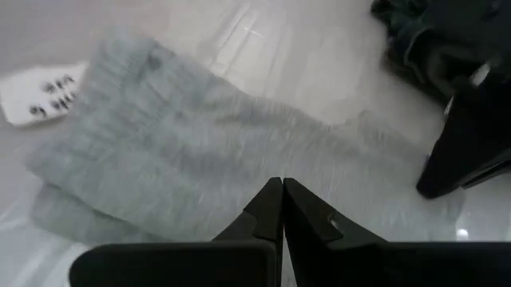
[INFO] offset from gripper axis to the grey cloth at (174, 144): Left by 6 centimetres / up by 0 centimetres
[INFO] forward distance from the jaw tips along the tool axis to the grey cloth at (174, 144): 5 centimetres
